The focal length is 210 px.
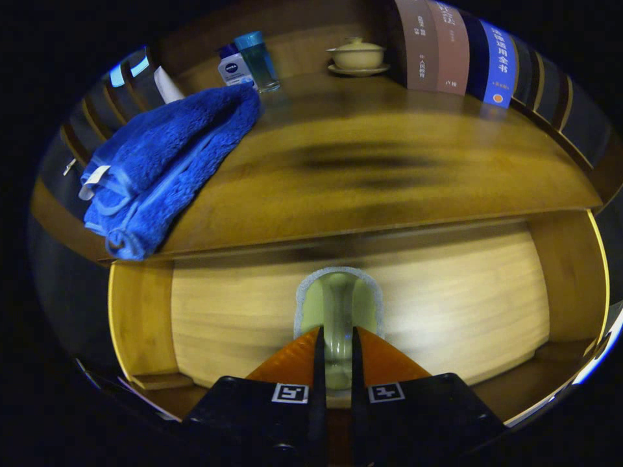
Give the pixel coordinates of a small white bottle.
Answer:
[235, 70]

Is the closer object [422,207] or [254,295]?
[422,207]

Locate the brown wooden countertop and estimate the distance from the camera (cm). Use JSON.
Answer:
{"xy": [387, 188], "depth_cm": 10.2}

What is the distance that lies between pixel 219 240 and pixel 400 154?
0.395 ft

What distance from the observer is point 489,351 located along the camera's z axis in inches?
4.86

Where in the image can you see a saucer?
[359,72]

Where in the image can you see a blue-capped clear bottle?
(259, 61)

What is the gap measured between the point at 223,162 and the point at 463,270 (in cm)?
24.4

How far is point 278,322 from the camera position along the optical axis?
0.192 metres

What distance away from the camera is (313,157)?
0.126 metres

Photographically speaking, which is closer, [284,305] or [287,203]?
[287,203]

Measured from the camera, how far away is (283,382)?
6.8cm

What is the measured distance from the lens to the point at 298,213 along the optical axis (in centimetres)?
10.7

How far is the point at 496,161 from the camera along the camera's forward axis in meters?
0.093

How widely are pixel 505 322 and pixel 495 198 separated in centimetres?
16.9

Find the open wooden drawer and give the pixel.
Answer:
(141, 318)

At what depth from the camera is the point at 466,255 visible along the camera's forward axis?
0.568 feet

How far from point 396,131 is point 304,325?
6.90 inches

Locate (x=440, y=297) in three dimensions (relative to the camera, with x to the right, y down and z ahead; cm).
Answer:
(11.9, 6.9, 16.4)

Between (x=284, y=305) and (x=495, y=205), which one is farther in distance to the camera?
(x=284, y=305)

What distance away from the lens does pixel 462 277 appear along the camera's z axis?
0.543ft

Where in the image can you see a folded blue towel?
(166,162)

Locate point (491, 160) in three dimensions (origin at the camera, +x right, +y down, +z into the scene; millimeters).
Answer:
(116, -59, 95)
